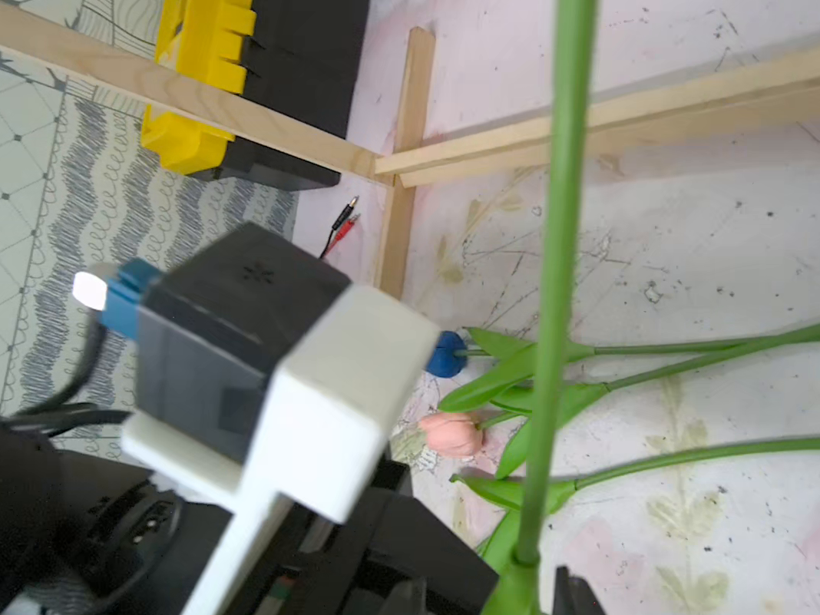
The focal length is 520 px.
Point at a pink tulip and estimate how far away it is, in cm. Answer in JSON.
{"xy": [451, 431], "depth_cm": 36.3}
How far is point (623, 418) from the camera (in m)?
0.304
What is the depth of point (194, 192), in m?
0.651
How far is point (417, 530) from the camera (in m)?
0.150
